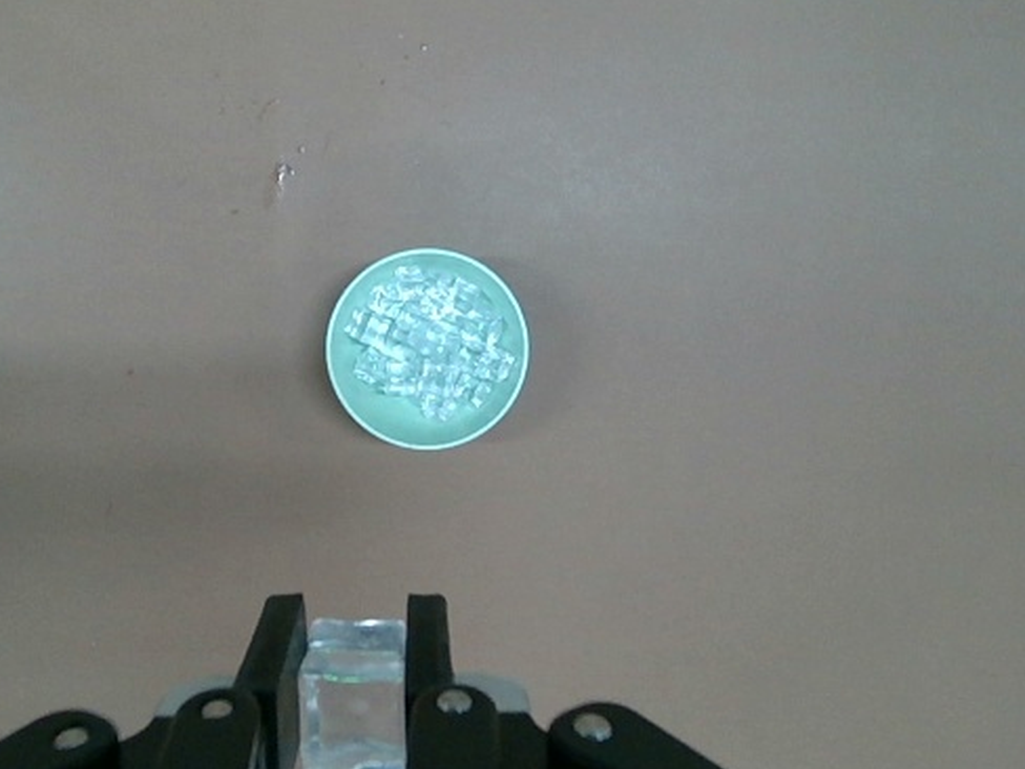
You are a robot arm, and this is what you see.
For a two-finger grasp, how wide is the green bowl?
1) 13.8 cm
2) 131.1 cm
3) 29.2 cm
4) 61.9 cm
1) 13.8 cm

